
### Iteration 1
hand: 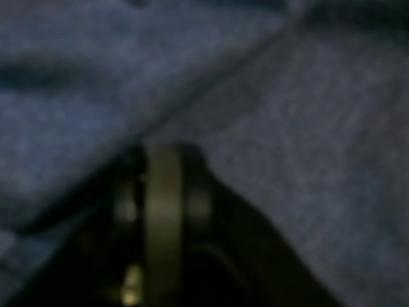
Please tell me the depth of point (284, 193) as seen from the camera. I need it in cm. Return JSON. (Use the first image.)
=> {"estimate_cm": 12.2}

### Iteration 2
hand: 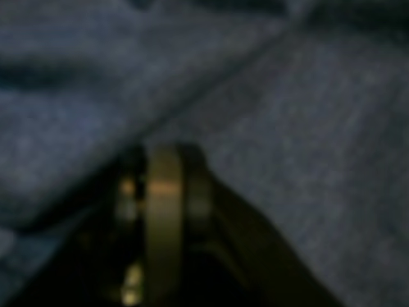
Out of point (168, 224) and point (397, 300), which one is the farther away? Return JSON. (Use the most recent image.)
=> {"estimate": "point (397, 300)"}

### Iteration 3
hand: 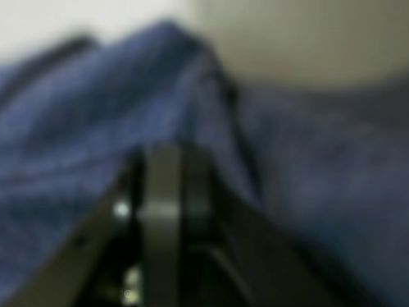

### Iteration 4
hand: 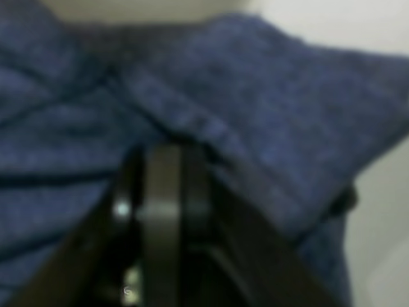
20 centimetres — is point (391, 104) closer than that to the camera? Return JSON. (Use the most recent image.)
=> {"estimate": true}

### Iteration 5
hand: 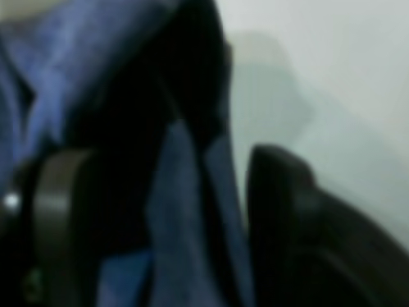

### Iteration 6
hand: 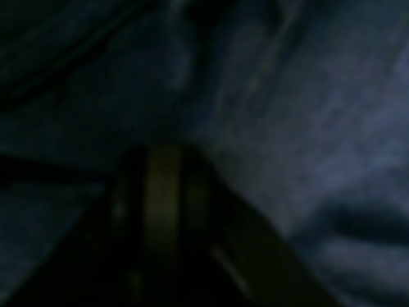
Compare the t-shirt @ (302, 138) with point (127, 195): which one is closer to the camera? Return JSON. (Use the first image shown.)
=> {"estimate": "point (127, 195)"}
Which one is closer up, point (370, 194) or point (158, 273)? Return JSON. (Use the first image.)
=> {"estimate": "point (158, 273)"}
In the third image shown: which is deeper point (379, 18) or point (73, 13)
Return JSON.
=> {"estimate": "point (73, 13)"}
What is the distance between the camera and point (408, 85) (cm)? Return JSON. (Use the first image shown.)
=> {"estimate_cm": 13.5}
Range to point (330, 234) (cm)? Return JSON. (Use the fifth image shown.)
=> {"estimate_cm": 8.1}
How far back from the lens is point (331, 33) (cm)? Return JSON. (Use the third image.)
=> {"estimate_cm": 13.5}
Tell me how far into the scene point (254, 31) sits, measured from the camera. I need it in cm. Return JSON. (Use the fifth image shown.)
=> {"estimate_cm": 13.2}
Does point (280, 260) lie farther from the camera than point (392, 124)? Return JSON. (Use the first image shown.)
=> {"estimate": false}
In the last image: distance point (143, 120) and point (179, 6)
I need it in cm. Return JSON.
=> {"estimate_cm": 3.0}
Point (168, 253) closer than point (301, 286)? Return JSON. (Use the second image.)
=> {"estimate": false}
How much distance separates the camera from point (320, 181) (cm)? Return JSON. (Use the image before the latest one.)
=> {"estimate_cm": 12.1}
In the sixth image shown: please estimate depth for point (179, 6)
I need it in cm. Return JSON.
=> {"estimate_cm": 11.8}
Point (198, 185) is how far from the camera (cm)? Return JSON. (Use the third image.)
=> {"estimate_cm": 9.3}
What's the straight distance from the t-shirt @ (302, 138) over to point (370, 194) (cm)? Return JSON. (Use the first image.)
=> {"estimate_cm": 2.5}
